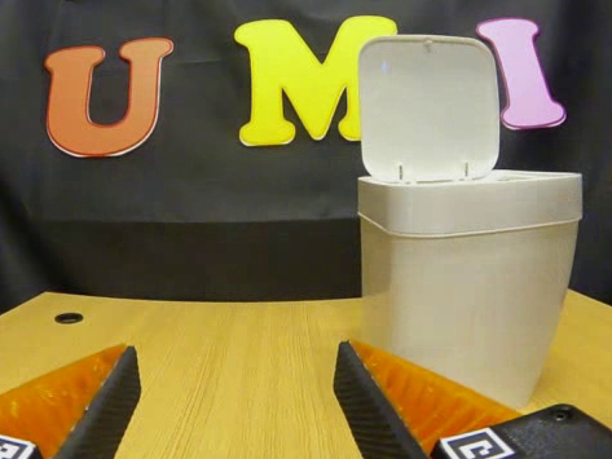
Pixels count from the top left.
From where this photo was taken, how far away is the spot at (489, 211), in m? Around 0.285 m
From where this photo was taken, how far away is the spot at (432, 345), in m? Around 0.319 m
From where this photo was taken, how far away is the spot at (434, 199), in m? Around 0.288 m
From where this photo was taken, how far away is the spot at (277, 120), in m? Around 0.770 m
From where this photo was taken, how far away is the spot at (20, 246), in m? Around 0.720 m
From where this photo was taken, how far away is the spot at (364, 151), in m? Around 0.475 m
